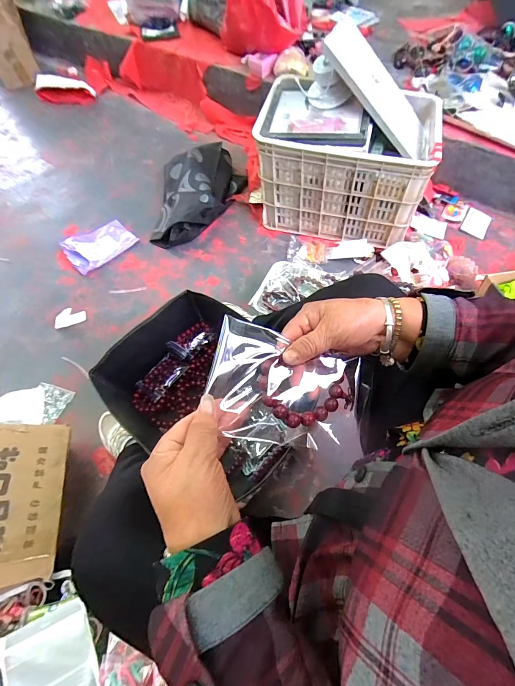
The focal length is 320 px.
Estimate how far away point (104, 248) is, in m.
1.034
